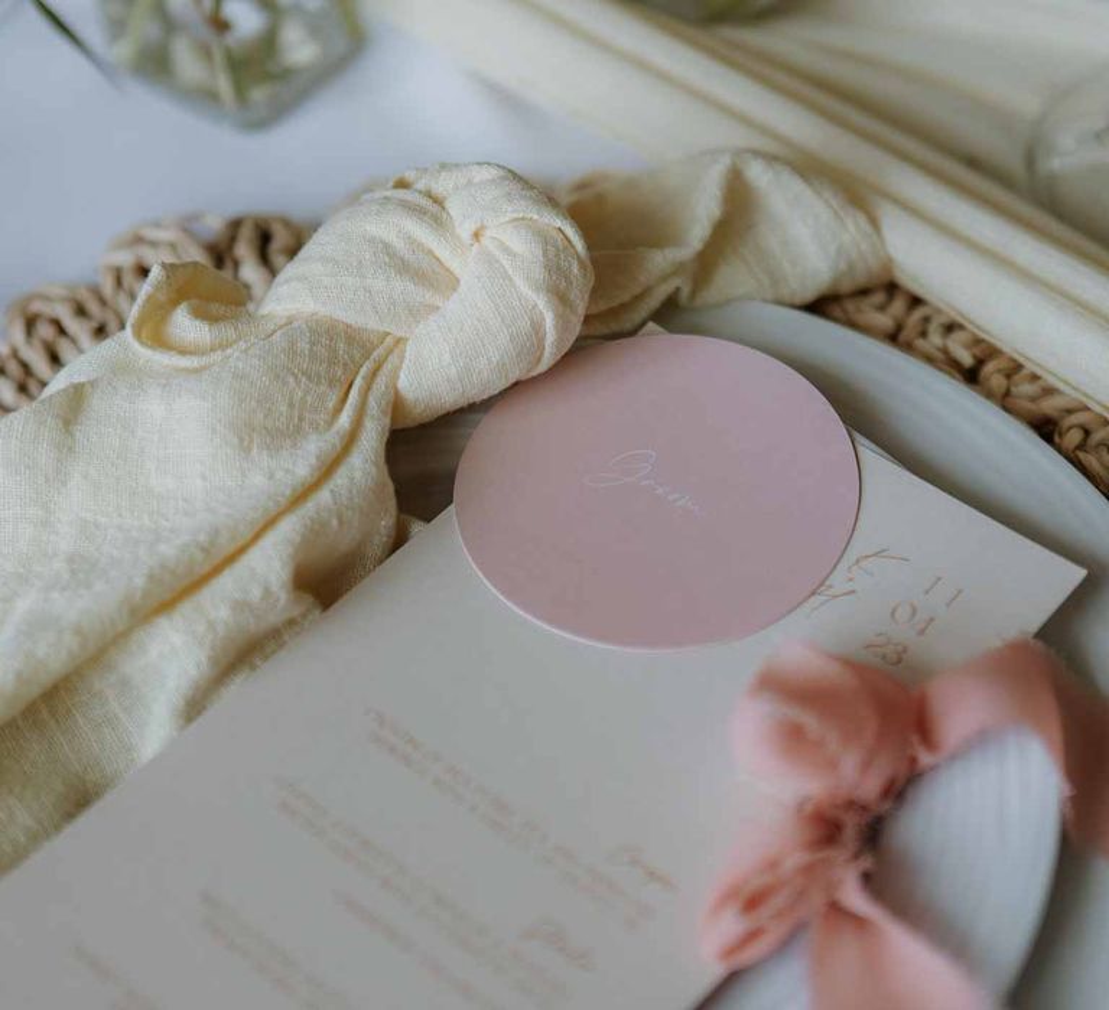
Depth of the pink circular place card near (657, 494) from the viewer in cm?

45.5 centimetres

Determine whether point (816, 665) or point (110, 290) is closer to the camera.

Point (816, 665)

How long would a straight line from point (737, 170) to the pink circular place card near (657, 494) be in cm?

10.7 centimetres

